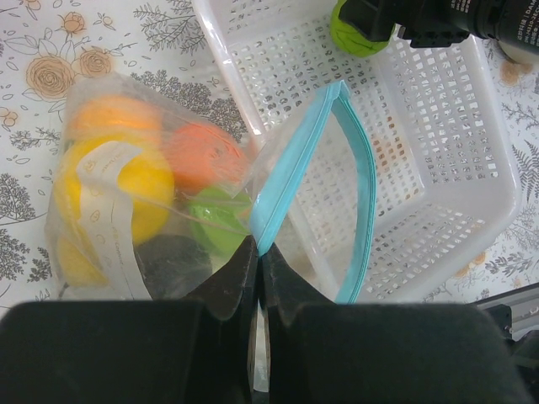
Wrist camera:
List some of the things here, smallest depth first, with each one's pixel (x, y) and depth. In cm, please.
- yellow ball: [148, 178], 22.9 cm
- black ball: [171, 267], 28.0 cm
- white plastic basket: [449, 183], 42.4 cm

